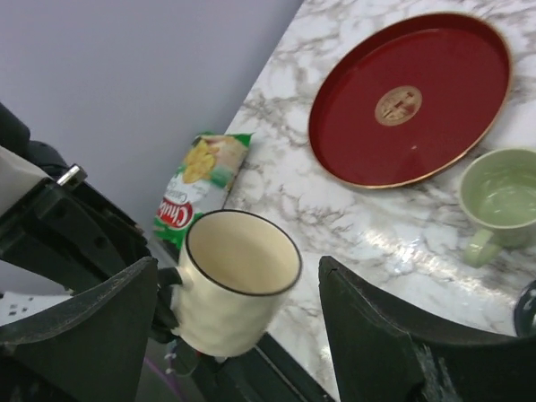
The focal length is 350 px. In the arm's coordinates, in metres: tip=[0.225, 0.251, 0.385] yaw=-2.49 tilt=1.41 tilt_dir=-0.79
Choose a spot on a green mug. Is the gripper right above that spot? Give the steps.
Green mug: pixel (497, 192)
Spot straight below the gripper: (443, 350)
Error right in the picture ≈ 0.105 m
Error up in the picture ≈ 0.169 m
Picture right, in the arm's axes = (cos(yaw), sin(yaw)) = (cos(-2.49), sin(-2.49)) = (-0.795, -0.606)
Picture up, in the arm's axes = (-sin(yaw), cos(yaw)) = (0.606, -0.795)
Move = error right × picture right + error up × picture up = 0.105 × (-0.795, -0.606) + 0.169 × (0.606, -0.795) = (0.019, -0.198) m
Goal = tip + move = (0.225, 0.251) + (0.019, -0.198) = (0.244, 0.053) m
Distance to move = √(0.019² + (-0.198)²) = 0.199 m
Lined up (within 0.02 m)? 0.199 ≥ 0.02, so no
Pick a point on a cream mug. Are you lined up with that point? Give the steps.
Cream mug: pixel (236, 273)
Spot straight below the gripper: (443, 350)
Error right in the picture ≈ -0.092 m
Error up in the picture ≈ 0.045 m
Picture right, in the arm's axes = (cos(yaw), sin(yaw)) = (cos(-2.49), sin(-2.49)) = (-0.795, -0.606)
Picture up, in the arm's axes = (-sin(yaw), cos(yaw)) = (0.606, -0.795)
Move = error right × picture right + error up × picture up = -0.092 × (-0.795, -0.606) + 0.045 × (0.606, -0.795) = (0.100, 0.020) m
Goal = tip + move = (0.225, 0.251) + (0.100, 0.020) = (0.325, 0.271) m
Distance to move = √(0.100² + 0.020²) = 0.102 m
Lined up (within 0.02 m)? 0.102 ≥ 0.02, so no
